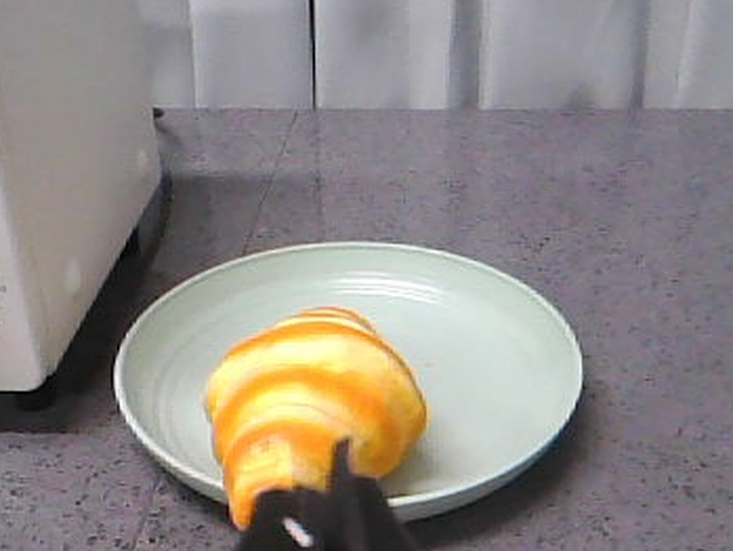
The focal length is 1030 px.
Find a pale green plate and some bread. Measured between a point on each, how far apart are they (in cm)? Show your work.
Pale green plate: at (488, 348), depth ≈ 46.9 cm
Bread: at (316, 379), depth ≈ 36.1 cm
Gap across the image ≈ 8.0 cm
Depth gap = 46.9 - 36.1 = 10.8 cm
Total distance = √(gap across the image² + depth gap²) = √(8.0² + 10.8²) = 13.4 cm
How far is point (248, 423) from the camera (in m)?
0.35
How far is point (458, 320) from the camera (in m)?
0.49
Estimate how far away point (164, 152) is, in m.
0.71
